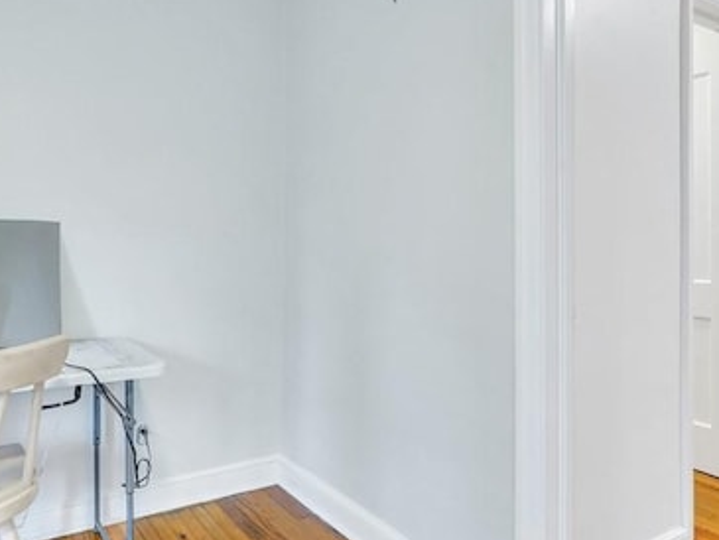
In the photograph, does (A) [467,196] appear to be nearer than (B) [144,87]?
Yes

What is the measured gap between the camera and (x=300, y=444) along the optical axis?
2.61 m

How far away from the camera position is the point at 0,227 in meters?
1.93

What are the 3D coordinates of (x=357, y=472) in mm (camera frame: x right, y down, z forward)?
(-22, 779, 2260)

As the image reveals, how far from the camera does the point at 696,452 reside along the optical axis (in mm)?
3060

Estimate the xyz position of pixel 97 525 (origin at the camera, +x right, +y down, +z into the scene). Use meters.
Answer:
(-1.01, 0.97, 2.13)

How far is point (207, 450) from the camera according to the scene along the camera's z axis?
98.8 inches

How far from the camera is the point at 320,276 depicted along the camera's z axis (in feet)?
8.05

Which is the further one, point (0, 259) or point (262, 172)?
point (262, 172)

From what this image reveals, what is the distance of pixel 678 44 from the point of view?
7.05ft

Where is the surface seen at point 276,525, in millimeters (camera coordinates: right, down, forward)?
(-349, 1028, 2333)

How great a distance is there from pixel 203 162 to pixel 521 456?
5.58ft

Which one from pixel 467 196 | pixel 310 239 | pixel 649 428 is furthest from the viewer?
pixel 310 239

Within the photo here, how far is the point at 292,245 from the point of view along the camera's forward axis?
263 centimetres

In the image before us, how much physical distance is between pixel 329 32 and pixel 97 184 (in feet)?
3.78

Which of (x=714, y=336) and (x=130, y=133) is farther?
(x=714, y=336)

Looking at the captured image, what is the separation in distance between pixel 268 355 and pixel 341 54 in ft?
4.60

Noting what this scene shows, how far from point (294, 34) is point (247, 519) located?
7.05 ft

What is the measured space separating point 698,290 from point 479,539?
1948 mm

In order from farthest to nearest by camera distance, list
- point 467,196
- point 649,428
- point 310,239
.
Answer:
point 310,239 → point 649,428 → point 467,196

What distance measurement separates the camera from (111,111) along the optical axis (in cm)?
218

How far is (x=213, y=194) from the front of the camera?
2.46 m

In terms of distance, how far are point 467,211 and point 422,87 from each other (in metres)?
0.47
